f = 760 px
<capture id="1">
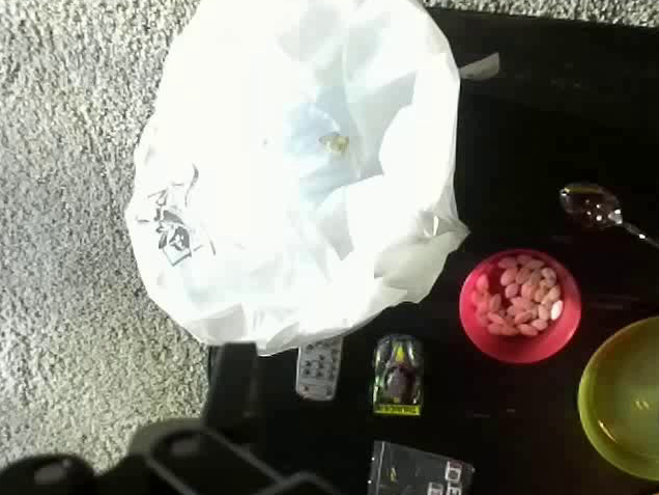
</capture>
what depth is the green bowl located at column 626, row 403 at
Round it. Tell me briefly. 83cm.
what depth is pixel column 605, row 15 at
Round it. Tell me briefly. 115cm, roughly.
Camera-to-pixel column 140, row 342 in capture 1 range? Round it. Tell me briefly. 140cm, roughly.
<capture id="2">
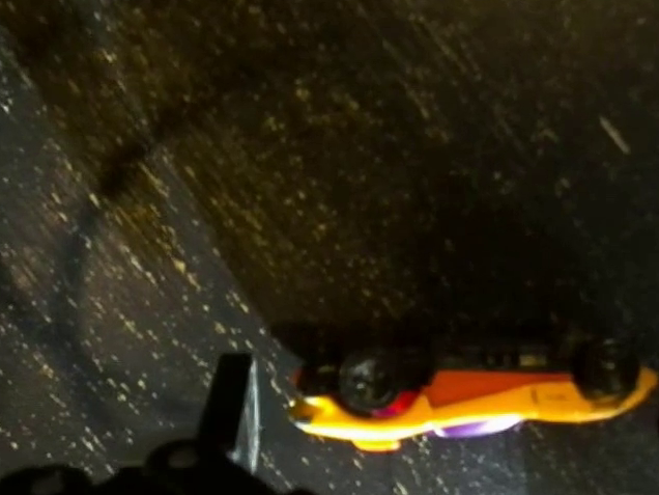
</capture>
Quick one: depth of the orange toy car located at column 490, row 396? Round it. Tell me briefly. 15cm from the camera.
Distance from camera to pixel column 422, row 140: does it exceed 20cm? Nope
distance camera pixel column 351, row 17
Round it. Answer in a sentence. Pixel column 351, row 17 sits about 16cm away.
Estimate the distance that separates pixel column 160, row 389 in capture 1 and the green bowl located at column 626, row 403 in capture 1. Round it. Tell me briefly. roughly 88cm
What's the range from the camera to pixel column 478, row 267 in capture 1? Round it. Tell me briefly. 81cm, roughly.
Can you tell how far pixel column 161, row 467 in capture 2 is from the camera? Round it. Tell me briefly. About 11cm from the camera.
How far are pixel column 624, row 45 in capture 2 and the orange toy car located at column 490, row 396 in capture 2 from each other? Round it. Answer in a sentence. It's about 8cm.
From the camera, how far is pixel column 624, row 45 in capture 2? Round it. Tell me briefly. Approximately 16cm.
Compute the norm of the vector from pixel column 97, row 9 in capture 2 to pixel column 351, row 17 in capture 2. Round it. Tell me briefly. Close to 5cm.
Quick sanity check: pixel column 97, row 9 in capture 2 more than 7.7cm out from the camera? Yep
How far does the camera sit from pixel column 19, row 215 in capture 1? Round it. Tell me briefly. Roughly 139cm.
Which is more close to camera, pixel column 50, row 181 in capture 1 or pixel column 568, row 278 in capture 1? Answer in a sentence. Pixel column 568, row 278 in capture 1 is nearer the lens.
